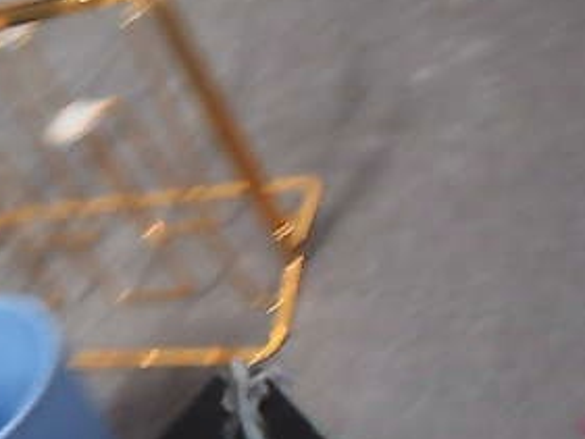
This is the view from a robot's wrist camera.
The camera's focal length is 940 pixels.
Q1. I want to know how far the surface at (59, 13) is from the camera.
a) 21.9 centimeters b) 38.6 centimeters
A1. b)

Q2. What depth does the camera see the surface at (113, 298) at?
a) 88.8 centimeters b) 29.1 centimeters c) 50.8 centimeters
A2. c)

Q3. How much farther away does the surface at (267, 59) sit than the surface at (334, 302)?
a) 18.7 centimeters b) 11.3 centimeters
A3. a)

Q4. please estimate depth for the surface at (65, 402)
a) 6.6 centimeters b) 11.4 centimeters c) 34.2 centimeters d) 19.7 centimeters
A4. c)

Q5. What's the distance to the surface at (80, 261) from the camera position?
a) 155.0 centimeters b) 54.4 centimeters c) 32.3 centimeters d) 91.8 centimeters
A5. b)

